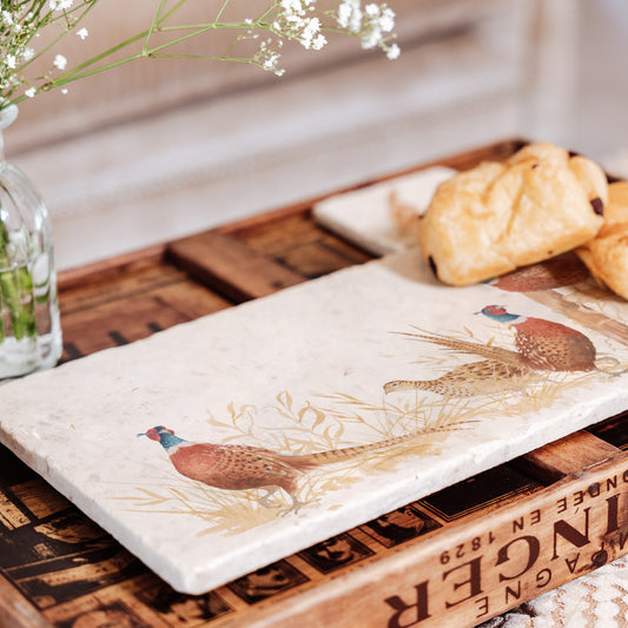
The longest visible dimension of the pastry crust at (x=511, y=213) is 90 millimeters.
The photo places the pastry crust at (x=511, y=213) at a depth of 713 millimeters.
